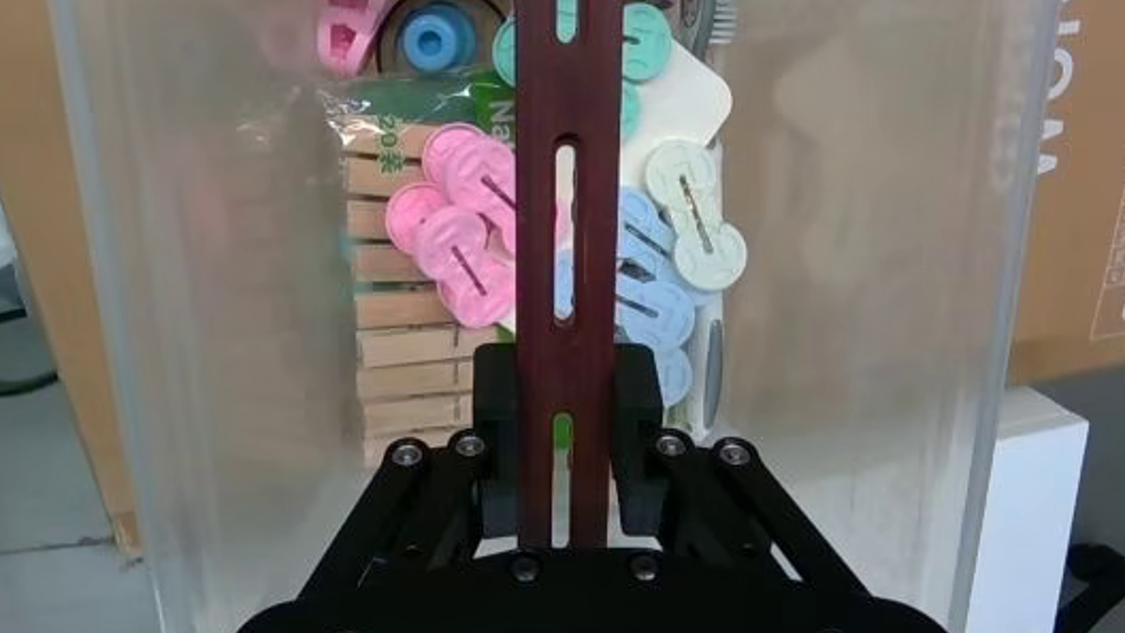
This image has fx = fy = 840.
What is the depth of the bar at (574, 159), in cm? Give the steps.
Physical size ≈ 1.9 cm
Edge pixels: (516, 159), (618, 159)
Size in the image = 618 - 516 = 102 px
Distance from the camera = focal length · physical size / size in the image = 840 · 1.9 / 102 = 15.6 cm
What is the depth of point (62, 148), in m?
0.351
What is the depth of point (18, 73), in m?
0.336
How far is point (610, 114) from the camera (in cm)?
15.4
